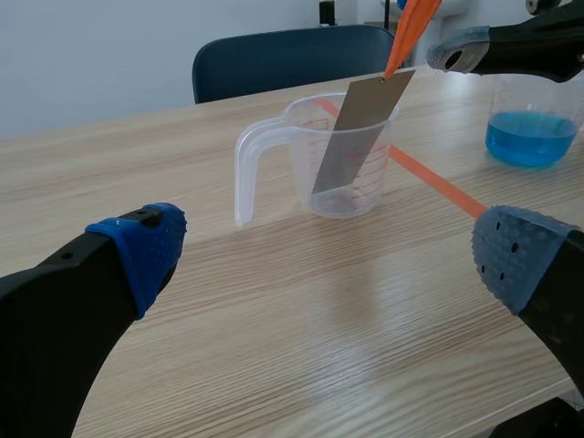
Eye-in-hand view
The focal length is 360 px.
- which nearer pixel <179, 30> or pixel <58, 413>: pixel <58, 413>
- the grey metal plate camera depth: 25.5 cm
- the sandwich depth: not in the image
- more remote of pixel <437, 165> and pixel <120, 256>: pixel <437, 165>
